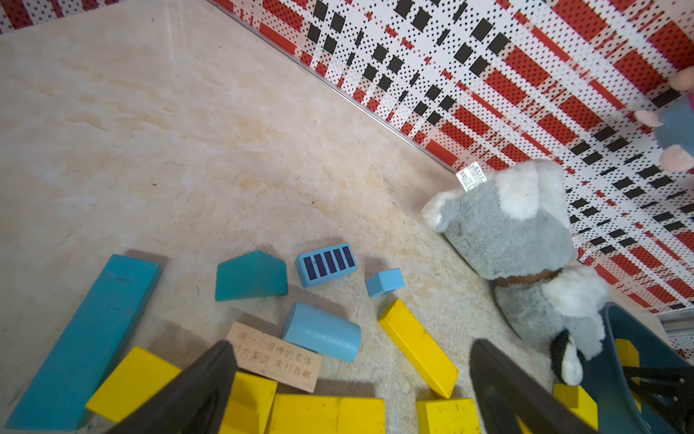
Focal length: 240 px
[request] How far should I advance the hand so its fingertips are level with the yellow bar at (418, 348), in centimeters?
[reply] 9.5 cm
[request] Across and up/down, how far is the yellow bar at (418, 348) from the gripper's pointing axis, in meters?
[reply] right: 0.066 m; down: 0.129 m
